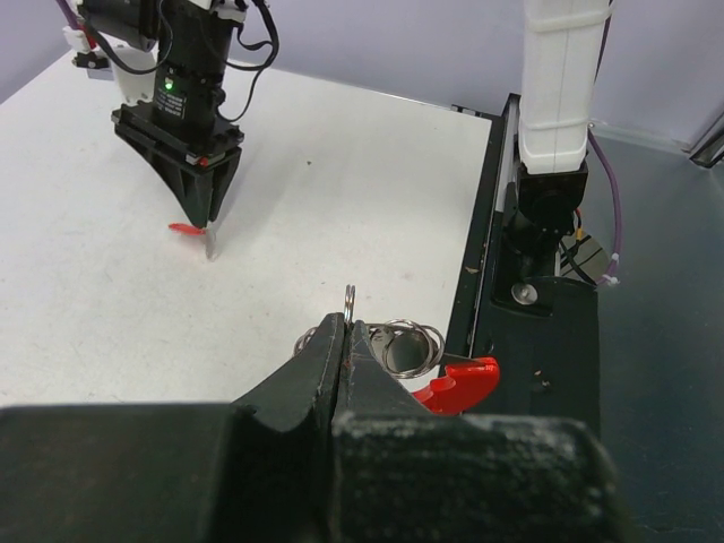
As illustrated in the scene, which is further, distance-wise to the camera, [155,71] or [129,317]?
[129,317]

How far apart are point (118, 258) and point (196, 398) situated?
0.20 metres

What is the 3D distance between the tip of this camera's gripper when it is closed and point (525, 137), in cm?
34.4

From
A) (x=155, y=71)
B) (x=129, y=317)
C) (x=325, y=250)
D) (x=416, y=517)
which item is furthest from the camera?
(x=325, y=250)

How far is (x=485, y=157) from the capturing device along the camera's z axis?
0.65 metres

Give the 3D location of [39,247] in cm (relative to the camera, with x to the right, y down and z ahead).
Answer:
(-37.6, -3.4, 51.5)

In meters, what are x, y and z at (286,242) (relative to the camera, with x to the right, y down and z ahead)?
(-0.088, -0.041, 0.539)

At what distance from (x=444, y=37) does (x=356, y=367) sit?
27.85 inches

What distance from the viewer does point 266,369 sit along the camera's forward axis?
448mm

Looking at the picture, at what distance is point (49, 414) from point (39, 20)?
92.1 centimetres

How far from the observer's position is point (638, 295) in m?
0.53

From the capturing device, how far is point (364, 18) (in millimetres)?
688

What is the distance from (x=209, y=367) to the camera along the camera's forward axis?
446mm

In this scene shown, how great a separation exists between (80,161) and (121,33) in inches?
11.99

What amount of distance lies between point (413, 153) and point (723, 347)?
1.461ft

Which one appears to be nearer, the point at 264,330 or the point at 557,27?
the point at 557,27

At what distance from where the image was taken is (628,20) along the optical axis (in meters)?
0.59

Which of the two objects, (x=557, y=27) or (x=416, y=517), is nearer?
(x=416, y=517)

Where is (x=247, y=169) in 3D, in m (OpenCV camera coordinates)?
(-0.153, -0.146, 0.605)

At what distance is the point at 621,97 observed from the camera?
0.67 metres

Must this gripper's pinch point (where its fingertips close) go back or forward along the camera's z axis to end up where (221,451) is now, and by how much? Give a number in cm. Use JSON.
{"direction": "back", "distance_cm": 11.5}

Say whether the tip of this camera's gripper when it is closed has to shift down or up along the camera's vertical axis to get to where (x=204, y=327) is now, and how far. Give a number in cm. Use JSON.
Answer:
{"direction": "down", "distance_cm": 3.7}

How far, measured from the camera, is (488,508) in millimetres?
30

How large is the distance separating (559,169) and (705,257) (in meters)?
0.30

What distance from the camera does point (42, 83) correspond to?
2.258ft

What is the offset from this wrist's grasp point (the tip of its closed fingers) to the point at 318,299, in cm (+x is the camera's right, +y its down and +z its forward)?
(-4.1, 0.8, 34.8)

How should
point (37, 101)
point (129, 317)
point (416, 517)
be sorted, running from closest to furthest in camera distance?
1. point (416, 517)
2. point (129, 317)
3. point (37, 101)
